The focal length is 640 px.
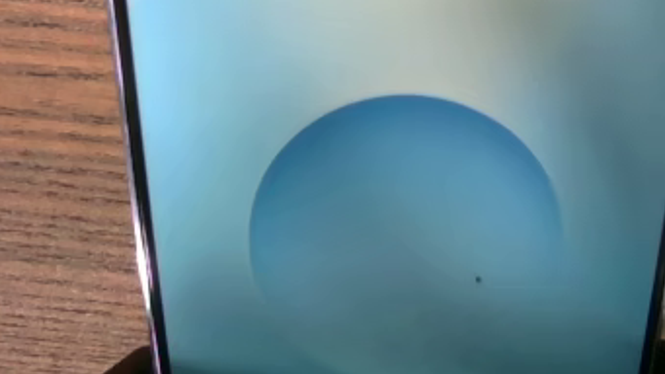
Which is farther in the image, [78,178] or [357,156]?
[78,178]

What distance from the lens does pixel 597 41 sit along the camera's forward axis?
0.221 ft

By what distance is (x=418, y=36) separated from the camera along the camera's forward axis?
0.226ft

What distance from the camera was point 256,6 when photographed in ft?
0.23

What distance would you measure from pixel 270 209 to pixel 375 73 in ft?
0.07

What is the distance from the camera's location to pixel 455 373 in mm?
83

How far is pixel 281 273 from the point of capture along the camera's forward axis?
8.0cm

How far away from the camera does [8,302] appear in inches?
4.05

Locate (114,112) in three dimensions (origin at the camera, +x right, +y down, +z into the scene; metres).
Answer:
(-0.030, -0.010, 0.090)

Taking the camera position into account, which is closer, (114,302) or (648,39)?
(648,39)

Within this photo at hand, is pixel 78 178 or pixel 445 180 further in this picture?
pixel 78 178

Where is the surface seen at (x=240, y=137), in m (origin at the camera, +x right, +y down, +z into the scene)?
(-0.010, -0.006, 0.075)

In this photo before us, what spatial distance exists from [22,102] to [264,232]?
1.59 inches

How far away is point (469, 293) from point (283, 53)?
0.122 feet

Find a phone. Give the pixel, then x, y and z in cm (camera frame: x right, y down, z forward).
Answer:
(400,156), at (0.8, -0.4, 7.4)

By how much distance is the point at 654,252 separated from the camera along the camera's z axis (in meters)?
0.08

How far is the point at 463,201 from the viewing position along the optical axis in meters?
0.07
